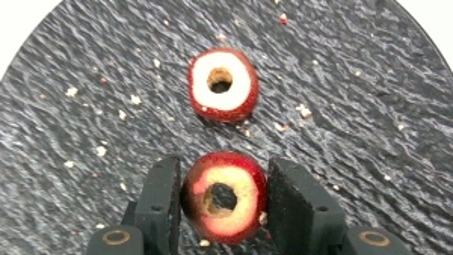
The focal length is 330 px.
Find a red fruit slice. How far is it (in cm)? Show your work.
Pixel: (221, 73)
Endpoints: (223, 49), (223, 121)
Apparent size = 121 - 49 = 72 px
True size ≈ 2.9 cm
Distance = focal length · true size / apparent size = 330 · 2.9 / 72 = 13.3 cm
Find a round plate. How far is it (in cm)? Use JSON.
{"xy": [351, 62], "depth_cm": 13.4}
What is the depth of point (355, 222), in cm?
12.9
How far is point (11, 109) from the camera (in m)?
0.157
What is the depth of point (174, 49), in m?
0.154
